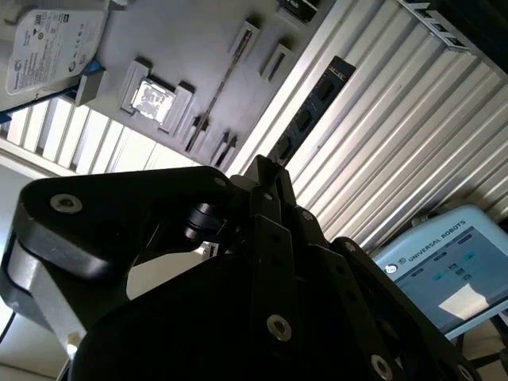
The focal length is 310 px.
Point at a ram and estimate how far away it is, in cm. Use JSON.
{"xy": [311, 107], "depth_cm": 14.3}
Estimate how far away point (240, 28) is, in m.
0.29
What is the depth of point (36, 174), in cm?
38.2
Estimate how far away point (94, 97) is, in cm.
32.5
